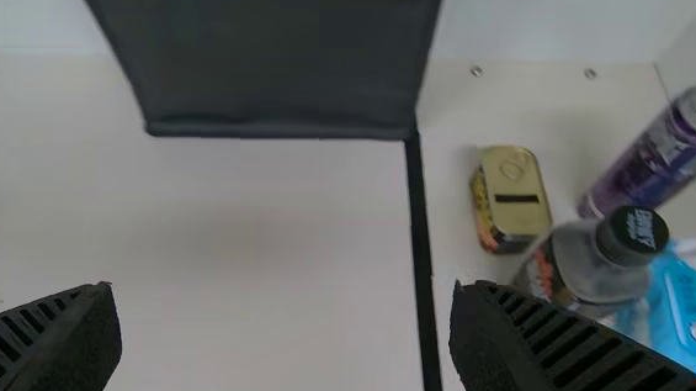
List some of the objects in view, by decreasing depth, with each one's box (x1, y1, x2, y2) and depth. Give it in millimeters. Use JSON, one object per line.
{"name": "yellow rectangular tin can", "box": [471, 146, 552, 254], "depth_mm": 462}
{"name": "clear bottle with black cap", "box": [511, 206, 669, 318], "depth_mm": 346}

